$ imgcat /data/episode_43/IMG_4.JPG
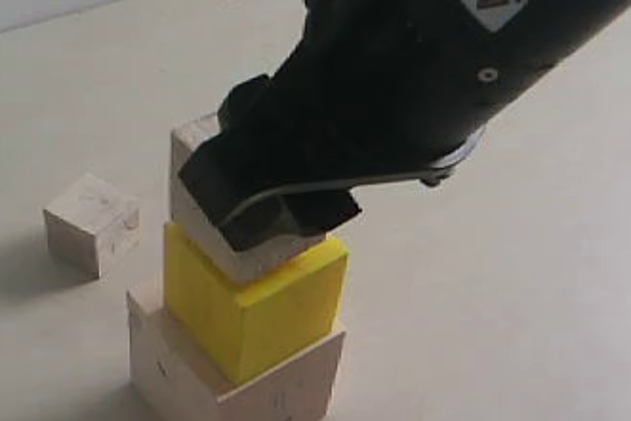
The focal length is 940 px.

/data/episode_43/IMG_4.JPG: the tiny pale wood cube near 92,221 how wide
Roughly 4.9 centimetres.
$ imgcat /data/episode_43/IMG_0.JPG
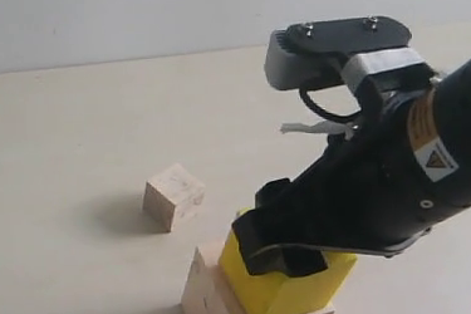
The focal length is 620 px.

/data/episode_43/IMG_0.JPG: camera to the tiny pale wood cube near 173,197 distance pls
54.7 centimetres from the camera.
